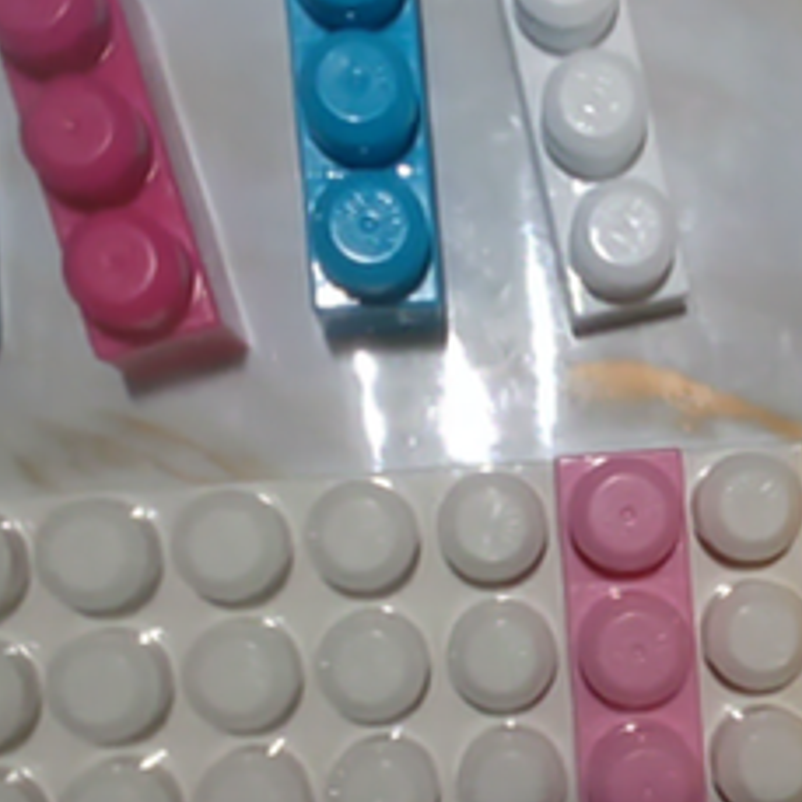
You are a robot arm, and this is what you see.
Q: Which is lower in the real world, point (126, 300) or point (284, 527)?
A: Point (284, 527)
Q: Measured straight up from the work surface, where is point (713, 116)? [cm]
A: 0.0 cm
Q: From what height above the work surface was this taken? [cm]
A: 42.1 cm
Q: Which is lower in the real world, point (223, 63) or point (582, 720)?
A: Point (223, 63)
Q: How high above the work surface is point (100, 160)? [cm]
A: 5.6 cm
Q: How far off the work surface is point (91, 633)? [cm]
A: 3.6 cm
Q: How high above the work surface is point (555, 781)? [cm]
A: 2.8 cm
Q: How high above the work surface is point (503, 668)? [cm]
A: 3.4 cm
